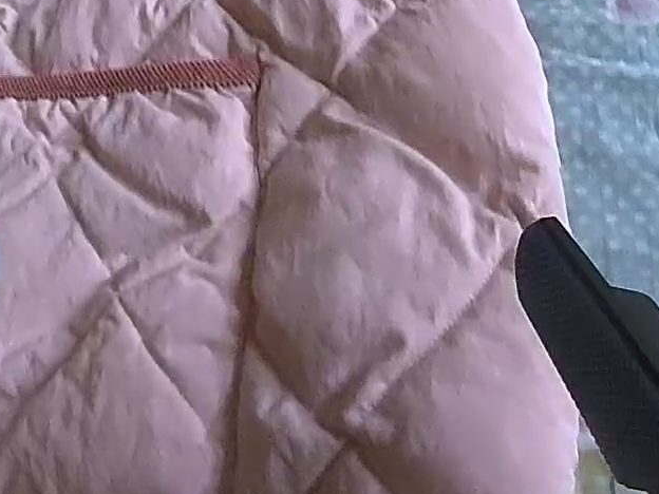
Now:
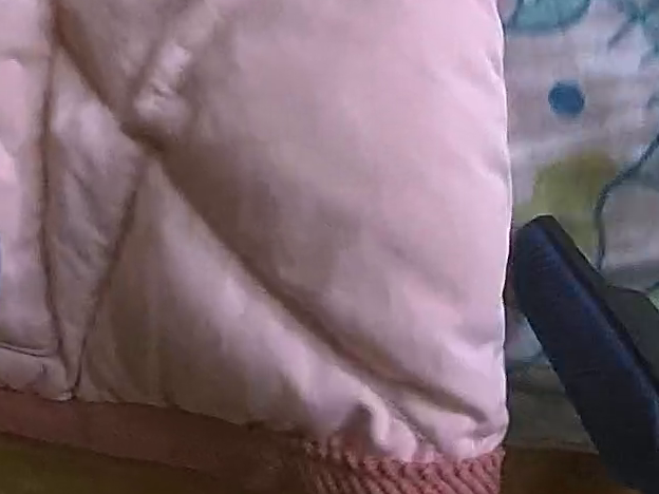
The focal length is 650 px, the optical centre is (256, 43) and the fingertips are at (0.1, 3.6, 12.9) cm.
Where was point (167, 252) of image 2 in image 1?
out of view
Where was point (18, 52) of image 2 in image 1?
[210, 341]
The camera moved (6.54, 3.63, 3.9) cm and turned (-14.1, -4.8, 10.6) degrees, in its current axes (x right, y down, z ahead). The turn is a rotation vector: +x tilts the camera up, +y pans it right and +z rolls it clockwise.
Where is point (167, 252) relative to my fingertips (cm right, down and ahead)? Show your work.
Same point in image 1: out of view, so can't triangulate
Estimated depth: about 9.6 cm
Right of the camera = (x - centre x) * depth / focal length = (167 - 256) * 9.6 / 650 = -1.3 cm
Down from the camera = (y - centre y) * depth / focal length = (252 - 43) * 9.6 / 650 = 3.1 cm
From the fingertips = (right, down, depth) - fingertips = (-1.3, 3.1, 9.6) - (0.1, 3.6, 12.9) = (-1.4, -0.5, -3.3) cm
Would closing now pinch that exact spot? maybe
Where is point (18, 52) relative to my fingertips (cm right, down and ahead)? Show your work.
Same point in image 1: (210, 341)
Lens distortion: significant, but it mostly cancels in the depth
With the camera's turn undone = (210, 341) rotated by (14.1, 4.8, -10.6) degrees = (303, 163)
Parallax in x = 303 - 18 = 285 px
Pixels from centre = 303 - 256 = 47 px
Depth = (focal length * move right - pixels from centre * move ahead) / parallax = (650 * 6.54 - 47 * 3.9) / 285 = (4251 - 183.3) / 285 = 4067.7 / 285 = 14.3 cm
Right of the camera: about -5.5 cm
Down from the camera: about 0.2 cm
From the fingertips = (right, down, depth) - fingertips = (-5.5, 0.2, 14.3) - (0.1, 3.6, 12.9) = (-5.6, -3.4, 1.4) cm
Would closing now pinch that exact spot? no
